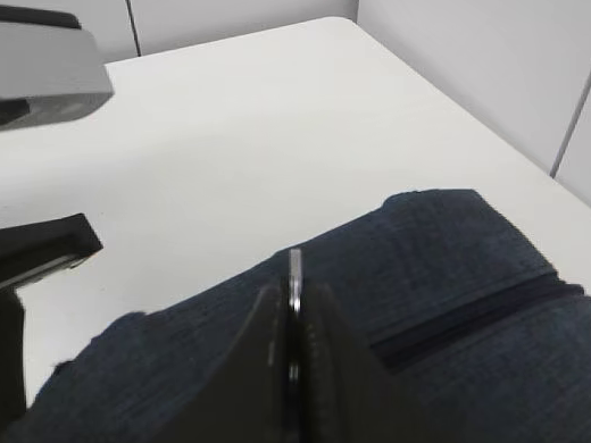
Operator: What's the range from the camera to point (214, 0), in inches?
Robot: 29.2
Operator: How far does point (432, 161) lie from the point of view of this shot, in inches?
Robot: 22.4
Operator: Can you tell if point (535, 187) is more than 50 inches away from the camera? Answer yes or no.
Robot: no
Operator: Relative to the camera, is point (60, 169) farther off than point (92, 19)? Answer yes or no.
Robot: no
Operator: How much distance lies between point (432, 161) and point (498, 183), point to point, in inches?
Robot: 2.7
